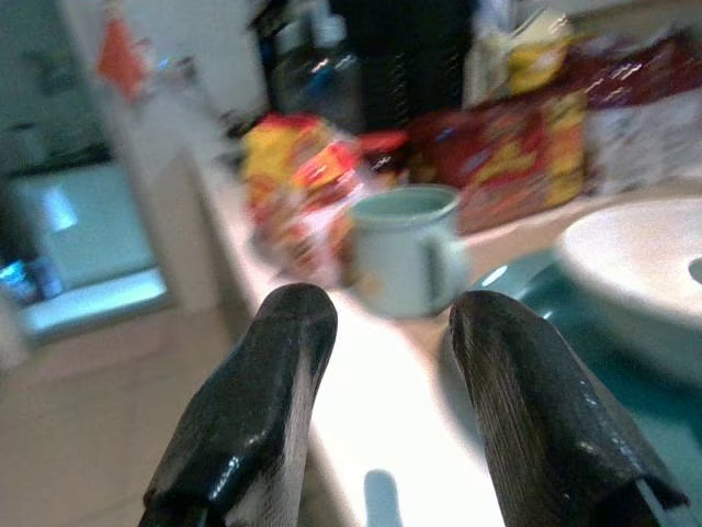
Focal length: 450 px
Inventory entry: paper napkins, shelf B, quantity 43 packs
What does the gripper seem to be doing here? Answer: Reaching toward items on a counter
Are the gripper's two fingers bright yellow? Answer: No
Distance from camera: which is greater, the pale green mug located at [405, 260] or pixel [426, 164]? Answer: Pixel [426, 164] is farther.
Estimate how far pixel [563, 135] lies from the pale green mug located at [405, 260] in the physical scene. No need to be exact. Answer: Looks like 277 millimeters.
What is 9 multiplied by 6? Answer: 54
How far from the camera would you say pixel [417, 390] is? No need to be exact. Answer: 254 millimeters.
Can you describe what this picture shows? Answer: Two dark gripper fingers point toward a cluttered counter with a mug, a pale bowl and colourful food packages, with a tiled floor to the left.
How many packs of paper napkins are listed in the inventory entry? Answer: 43 packs
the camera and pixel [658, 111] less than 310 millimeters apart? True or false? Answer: false
